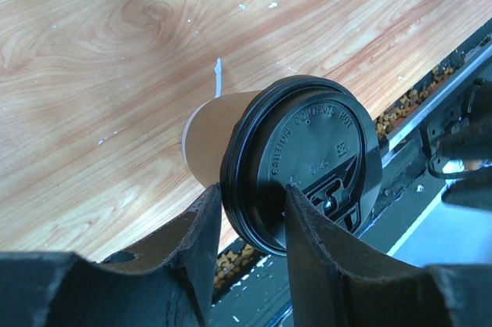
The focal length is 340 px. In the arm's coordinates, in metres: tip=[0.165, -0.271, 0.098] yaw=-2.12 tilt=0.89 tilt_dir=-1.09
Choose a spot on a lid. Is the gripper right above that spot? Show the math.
Lid: pixel (304, 144)
Going straight down, the gripper lands at: (252, 193)
Gap right in the picture ≈ 0.021 m
Gap up in the picture ≈ 0.021 m
Picture right, in the arm's axes = (cos(yaw), sin(yaw)) = (cos(-2.12), sin(-2.12)) = (-0.522, -0.853)
Picture up, in the arm's axes = (-sin(yaw), cos(yaw)) = (0.853, -0.522)
Move = gap right × picture right + gap up × picture up = 0.021 × (-0.522, -0.853) + 0.021 × (0.853, -0.522) = (0.007, -0.029) m
Goal = tip + move = (0.165, -0.271) + (0.007, -0.029) = (0.172, -0.300) m
Distance to move = √(0.007² + (-0.029)²) = 0.030 m
Lined up (within 0.02 m)? 0.030 ≥ 0.02, so no
